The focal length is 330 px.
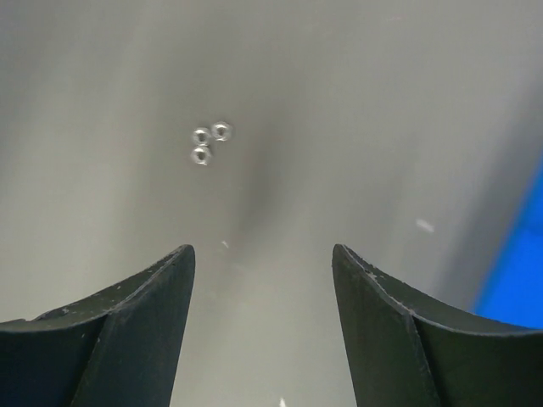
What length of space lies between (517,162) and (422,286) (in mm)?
119

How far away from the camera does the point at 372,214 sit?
259 mm

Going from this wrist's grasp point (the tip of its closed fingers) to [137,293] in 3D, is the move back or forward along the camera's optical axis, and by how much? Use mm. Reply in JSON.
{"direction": "back", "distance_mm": 60}

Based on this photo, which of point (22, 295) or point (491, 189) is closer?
point (491, 189)

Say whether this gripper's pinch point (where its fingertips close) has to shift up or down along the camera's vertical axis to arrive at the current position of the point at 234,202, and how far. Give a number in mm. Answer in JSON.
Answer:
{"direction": "up", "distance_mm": 23}

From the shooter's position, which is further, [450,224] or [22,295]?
[22,295]

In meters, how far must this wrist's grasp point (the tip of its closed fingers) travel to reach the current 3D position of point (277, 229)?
0.115

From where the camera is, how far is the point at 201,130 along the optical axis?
0.259 metres

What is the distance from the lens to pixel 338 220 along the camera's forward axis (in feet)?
0.856

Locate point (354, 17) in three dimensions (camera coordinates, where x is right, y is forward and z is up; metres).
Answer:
(0.063, 0.249, 0.143)

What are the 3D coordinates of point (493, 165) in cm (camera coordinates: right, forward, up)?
(17.0, 25.2, 3.1)

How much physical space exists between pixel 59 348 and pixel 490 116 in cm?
29.6

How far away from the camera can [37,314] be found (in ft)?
0.912

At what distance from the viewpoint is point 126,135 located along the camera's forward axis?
0.865 feet

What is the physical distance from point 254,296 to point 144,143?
0.493 feet

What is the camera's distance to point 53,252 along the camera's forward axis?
273mm

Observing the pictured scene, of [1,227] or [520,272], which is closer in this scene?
[520,272]

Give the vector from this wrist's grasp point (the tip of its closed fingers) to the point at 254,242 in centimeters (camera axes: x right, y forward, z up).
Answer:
(-1.0, 11.6, -0.8)

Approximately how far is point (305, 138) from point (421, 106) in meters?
0.091

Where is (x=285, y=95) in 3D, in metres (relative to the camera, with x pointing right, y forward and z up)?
(0.011, 0.256, 0.085)

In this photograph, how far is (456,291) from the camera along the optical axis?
0.261 m

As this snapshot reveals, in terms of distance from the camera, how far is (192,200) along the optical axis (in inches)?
10.43

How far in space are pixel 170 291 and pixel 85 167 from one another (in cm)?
20.4

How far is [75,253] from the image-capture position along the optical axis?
0.272 meters

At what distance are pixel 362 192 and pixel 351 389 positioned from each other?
0.532 feet
